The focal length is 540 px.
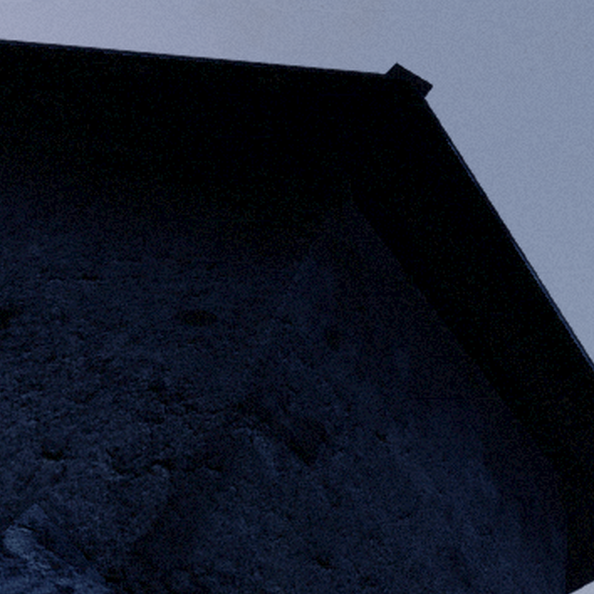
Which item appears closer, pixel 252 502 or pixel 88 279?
pixel 252 502

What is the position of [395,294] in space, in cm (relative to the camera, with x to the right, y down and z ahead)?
(56, 0, 315)

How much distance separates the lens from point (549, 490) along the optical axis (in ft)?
12.7

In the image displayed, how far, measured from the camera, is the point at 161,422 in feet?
6.37

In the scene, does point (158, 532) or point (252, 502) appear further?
point (252, 502)

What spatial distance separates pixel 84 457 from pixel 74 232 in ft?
4.66

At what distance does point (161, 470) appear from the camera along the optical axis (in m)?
1.80

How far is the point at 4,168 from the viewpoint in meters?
3.36

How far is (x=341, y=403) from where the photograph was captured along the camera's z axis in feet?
8.17

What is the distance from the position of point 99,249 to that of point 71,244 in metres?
0.17

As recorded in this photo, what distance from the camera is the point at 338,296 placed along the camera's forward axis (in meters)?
2.74

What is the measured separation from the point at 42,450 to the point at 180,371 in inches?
22.9

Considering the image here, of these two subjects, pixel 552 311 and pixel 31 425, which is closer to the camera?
pixel 31 425

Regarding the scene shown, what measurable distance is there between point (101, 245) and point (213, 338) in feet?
3.05

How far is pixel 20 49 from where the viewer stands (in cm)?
294

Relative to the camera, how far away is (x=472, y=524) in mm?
2996

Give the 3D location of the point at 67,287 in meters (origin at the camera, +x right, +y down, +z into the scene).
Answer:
(-1.10, -0.04, 2.51)

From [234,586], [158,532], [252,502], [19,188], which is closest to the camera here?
[158,532]

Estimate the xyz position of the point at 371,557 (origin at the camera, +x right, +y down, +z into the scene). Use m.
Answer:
(0.33, 1.16, 2.31)

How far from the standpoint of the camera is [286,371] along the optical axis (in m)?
2.29

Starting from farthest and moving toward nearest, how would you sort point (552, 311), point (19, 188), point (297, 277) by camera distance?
point (19, 188), point (552, 311), point (297, 277)

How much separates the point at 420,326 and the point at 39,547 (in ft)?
7.76

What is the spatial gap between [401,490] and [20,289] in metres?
2.10
